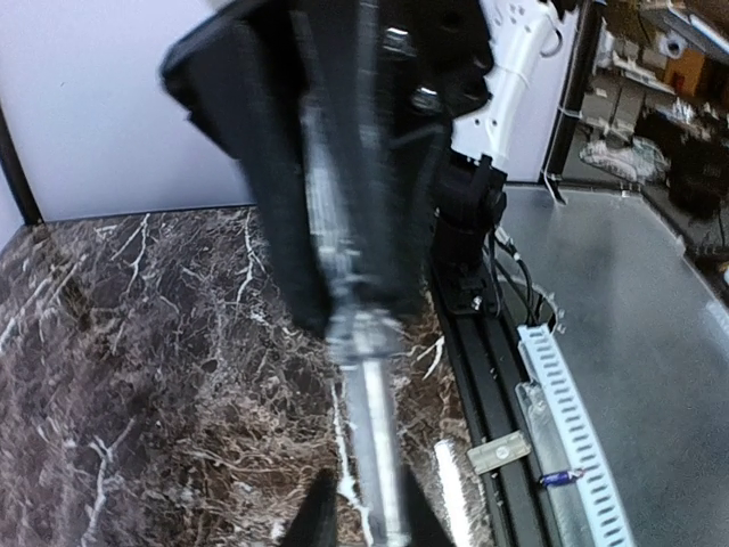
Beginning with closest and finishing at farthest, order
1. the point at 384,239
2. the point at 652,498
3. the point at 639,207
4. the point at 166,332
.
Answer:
the point at 384,239 < the point at 652,498 < the point at 166,332 < the point at 639,207

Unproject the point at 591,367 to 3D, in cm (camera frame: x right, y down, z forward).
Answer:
(25.8, 10.1, 36.5)

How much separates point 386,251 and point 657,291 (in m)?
0.589

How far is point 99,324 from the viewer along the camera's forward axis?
1.300 feet

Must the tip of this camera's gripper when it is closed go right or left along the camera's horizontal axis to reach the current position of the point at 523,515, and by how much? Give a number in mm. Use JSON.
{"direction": "right", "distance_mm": 136}

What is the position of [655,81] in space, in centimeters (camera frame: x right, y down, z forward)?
(309.4, -199.0, 284.7)

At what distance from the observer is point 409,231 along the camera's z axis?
8.0 centimetres

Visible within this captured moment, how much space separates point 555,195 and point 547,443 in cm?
48.1

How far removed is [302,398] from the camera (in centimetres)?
34.5

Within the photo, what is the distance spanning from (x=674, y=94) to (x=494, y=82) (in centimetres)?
446.2

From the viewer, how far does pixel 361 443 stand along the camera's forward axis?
0.062m

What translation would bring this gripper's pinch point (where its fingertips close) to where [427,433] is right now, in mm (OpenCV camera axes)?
(61, 85, 228)

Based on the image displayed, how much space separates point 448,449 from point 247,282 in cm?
29.4

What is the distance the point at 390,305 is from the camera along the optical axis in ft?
0.220

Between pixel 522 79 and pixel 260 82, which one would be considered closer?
pixel 260 82

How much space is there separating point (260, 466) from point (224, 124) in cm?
29.2

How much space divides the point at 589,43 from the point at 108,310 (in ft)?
2.612

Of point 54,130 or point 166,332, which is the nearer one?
point 166,332

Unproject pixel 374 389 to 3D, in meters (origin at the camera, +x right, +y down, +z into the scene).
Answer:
(0.003, 0.019, 0.065)

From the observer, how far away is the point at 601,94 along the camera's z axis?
10.955 feet

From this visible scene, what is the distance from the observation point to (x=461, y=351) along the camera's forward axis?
0.391 meters

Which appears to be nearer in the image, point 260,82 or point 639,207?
point 260,82

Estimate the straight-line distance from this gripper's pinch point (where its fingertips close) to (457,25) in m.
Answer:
0.138

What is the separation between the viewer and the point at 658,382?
1.129ft

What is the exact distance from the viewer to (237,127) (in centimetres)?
7.8

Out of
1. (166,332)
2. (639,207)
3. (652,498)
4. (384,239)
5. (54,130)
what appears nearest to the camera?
(384,239)

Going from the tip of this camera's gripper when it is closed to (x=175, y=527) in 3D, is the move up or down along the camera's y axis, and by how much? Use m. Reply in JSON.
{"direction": "down", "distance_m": 0.147}
